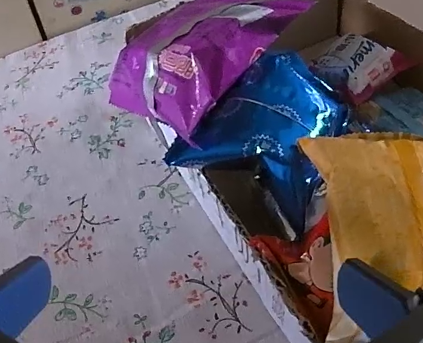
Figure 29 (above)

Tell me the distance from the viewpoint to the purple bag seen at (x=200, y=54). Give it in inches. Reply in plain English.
The distance between the lens and the purple bag seen at (x=200, y=54) is 8.2 inches.
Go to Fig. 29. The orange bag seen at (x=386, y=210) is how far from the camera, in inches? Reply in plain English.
The orange bag seen at (x=386, y=210) appears at a camera distance of 6.5 inches.
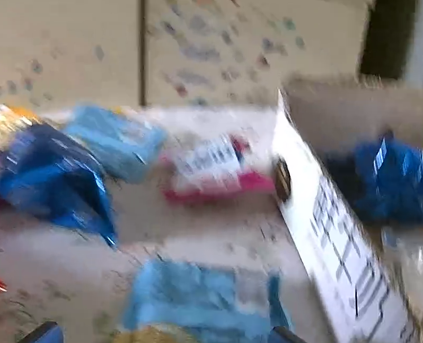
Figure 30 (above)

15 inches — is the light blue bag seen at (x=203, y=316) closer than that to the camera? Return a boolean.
true
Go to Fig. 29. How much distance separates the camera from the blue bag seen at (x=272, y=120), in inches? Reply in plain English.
The estimated depth of the blue bag seen at (x=272, y=120) from the camera is 8.4 inches.
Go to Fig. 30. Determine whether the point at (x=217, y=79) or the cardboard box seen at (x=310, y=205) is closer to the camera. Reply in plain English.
Of the point at (x=217, y=79) and the cardboard box seen at (x=310, y=205), nearest the camera position is the cardboard box seen at (x=310, y=205).
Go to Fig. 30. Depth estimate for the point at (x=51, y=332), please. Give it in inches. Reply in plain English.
The point at (x=51, y=332) is at a depth of 4.1 inches.
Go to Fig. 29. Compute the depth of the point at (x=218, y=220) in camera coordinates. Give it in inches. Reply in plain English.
The point at (x=218, y=220) has a depth from the camera of 10.2 inches.
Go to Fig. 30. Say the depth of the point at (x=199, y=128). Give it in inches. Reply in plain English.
The distance between the lens and the point at (x=199, y=128) is 15.7 inches.
